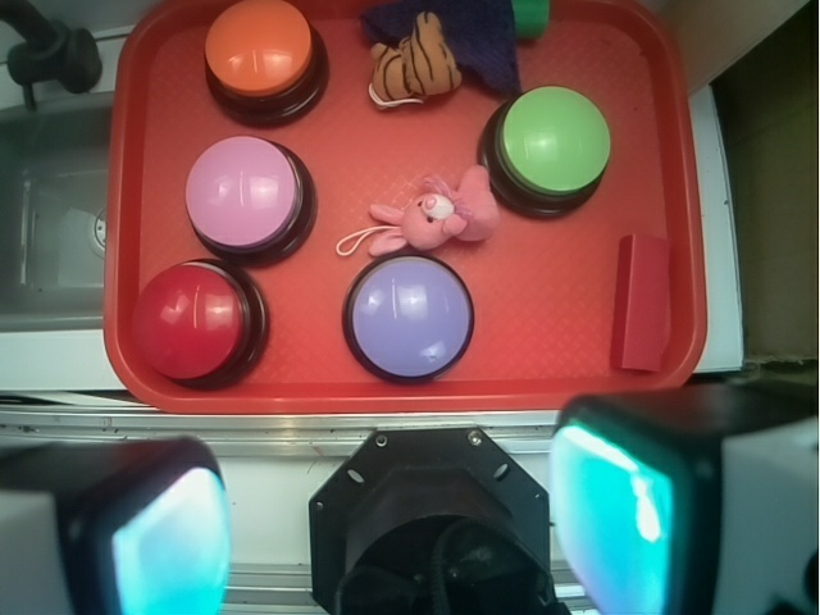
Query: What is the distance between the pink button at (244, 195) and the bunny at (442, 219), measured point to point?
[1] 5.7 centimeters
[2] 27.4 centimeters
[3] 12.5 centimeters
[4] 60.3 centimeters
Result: [3] 12.5 centimeters
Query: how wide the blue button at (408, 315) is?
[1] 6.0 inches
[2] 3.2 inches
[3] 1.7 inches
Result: [2] 3.2 inches
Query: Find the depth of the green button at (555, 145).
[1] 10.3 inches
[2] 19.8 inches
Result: [1] 10.3 inches
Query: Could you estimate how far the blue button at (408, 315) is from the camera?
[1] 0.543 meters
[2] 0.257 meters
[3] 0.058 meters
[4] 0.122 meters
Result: [2] 0.257 meters
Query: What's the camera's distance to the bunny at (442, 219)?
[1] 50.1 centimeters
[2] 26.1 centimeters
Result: [2] 26.1 centimeters
